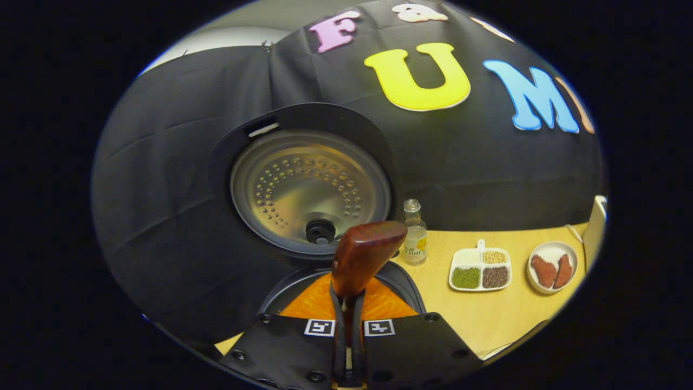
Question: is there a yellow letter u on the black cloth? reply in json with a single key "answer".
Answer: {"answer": "yes"}

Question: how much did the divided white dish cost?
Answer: can't tell from the photo

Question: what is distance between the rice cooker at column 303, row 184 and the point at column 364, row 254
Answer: Approximately 12.4 centimeters.

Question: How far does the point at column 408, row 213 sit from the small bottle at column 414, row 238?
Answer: Approximately 6.8 centimeters.

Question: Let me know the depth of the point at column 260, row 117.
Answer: Approximately 12.0 centimeters.

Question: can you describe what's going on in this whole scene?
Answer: a gripper is holding a reddish-brown item in front of an open cooker with a round metal inner lid. on the light wooden table to the right there's a bottle, a divided white dish with different grains or beans, and a white bowl with reddish-brown pieces in it. a black cloth hangs behind everything, with big colorful letters on it.

